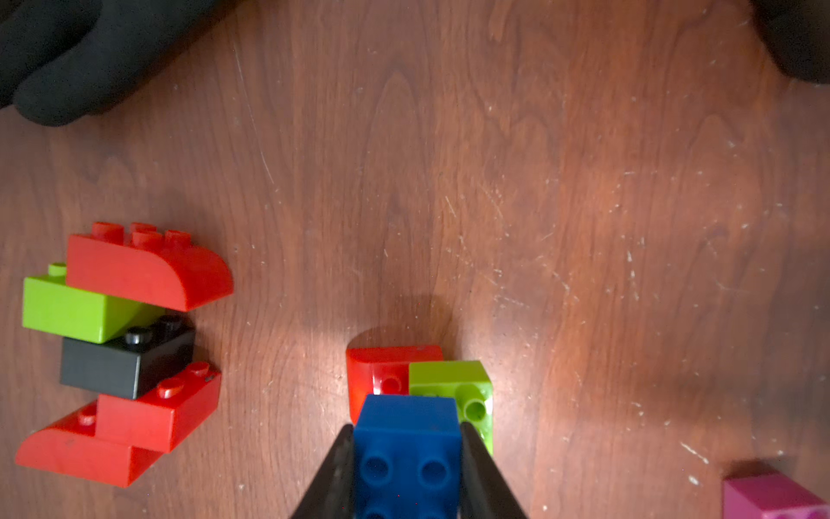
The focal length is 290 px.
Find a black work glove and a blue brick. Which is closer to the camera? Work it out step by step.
Black work glove: pixel (79, 49), depth ≈ 11.4 cm
Blue brick: pixel (407, 431), depth ≈ 7.8 cm
Comparison: 7.8 < 11.4
Closer to the camera: blue brick
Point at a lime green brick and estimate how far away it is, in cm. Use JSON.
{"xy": [65, 310], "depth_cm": 11.6}
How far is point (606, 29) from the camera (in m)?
0.134
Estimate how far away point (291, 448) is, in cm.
15.9
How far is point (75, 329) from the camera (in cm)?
11.7
